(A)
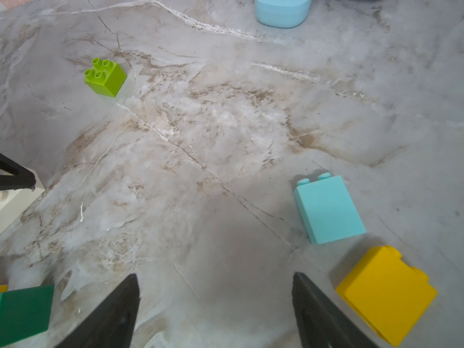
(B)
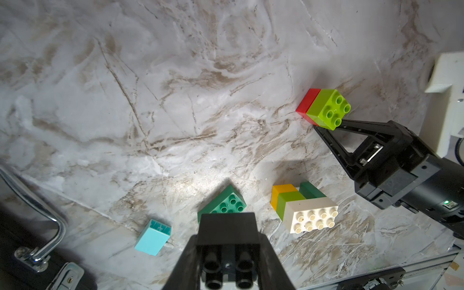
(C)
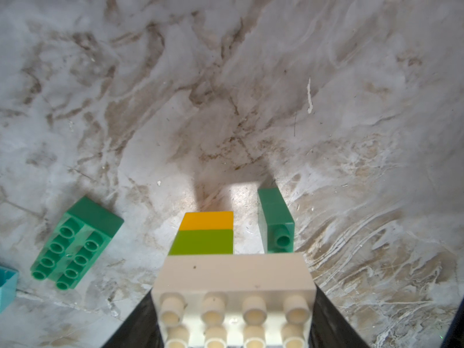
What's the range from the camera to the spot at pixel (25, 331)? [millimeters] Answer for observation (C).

199mm

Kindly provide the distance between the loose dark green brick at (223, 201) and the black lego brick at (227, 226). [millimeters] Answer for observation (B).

129mm

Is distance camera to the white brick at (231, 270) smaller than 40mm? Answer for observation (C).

No

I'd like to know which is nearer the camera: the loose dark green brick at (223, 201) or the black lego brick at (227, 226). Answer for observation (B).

The black lego brick

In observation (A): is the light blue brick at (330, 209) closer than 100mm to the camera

No

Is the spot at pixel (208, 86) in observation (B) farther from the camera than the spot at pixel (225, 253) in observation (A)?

Yes

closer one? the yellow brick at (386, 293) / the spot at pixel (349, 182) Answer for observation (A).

The yellow brick at (386, 293)

